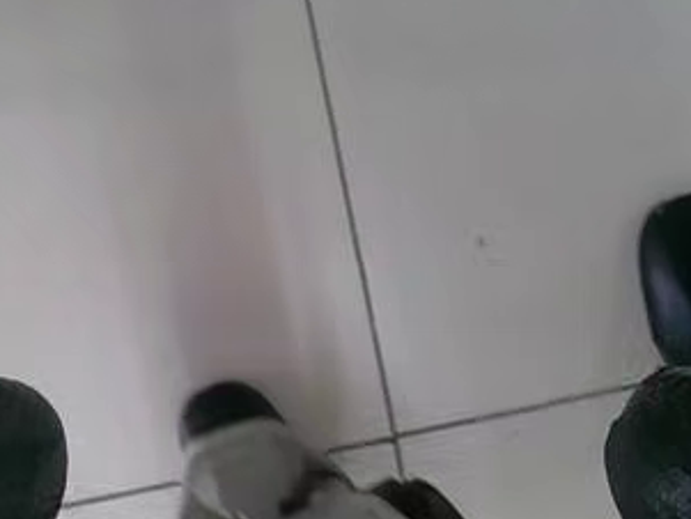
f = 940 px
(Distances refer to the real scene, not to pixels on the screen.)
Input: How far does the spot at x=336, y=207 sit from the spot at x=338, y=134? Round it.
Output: The distance is about 5 cm.
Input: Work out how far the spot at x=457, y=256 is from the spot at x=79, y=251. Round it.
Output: ~24 cm
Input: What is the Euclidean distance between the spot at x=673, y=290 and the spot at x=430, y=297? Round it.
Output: Around 15 cm.
